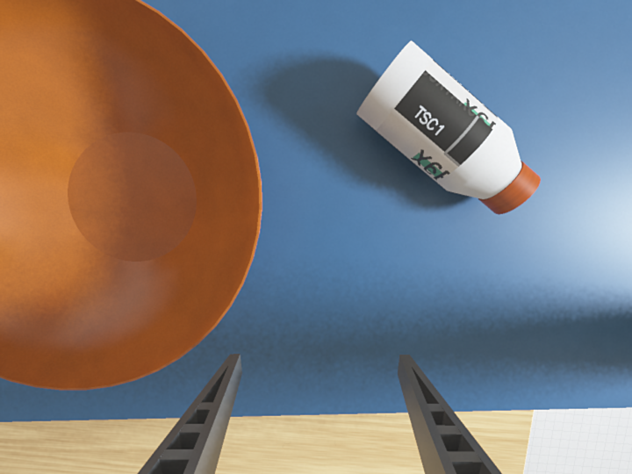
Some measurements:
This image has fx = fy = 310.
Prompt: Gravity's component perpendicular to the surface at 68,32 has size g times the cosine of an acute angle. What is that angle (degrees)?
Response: 54 deg

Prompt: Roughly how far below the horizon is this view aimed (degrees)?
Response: 84 deg

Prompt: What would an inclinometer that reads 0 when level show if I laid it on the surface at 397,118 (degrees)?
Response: 47 deg

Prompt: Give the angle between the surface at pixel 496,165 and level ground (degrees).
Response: 27 deg

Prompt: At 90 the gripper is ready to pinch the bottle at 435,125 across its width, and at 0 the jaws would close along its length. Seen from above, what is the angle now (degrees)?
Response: 39 deg

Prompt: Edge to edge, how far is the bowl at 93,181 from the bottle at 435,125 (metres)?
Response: 0.06 meters

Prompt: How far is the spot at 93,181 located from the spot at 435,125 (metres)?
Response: 0.21 meters

